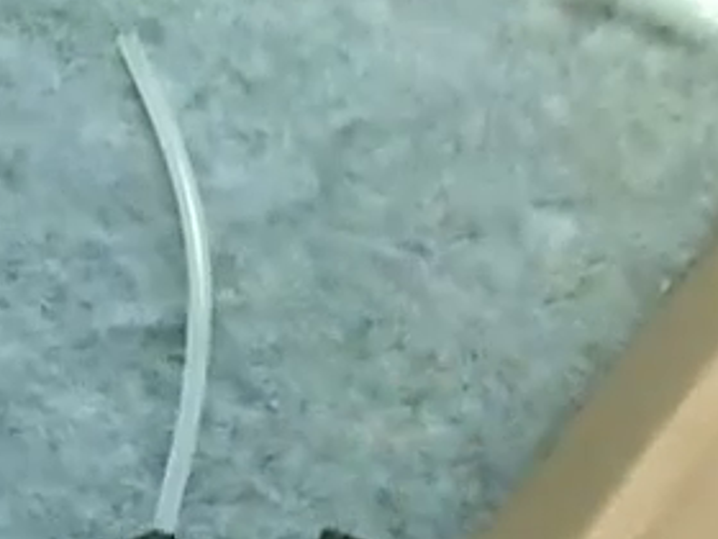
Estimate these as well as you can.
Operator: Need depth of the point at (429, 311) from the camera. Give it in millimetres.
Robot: Somewhere near 164 mm.
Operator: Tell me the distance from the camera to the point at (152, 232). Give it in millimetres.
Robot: 164 mm.
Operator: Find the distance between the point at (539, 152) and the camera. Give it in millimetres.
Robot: Approximately 166 mm.
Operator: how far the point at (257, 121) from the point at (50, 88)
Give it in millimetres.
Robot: Roughly 30 mm in a straight line.
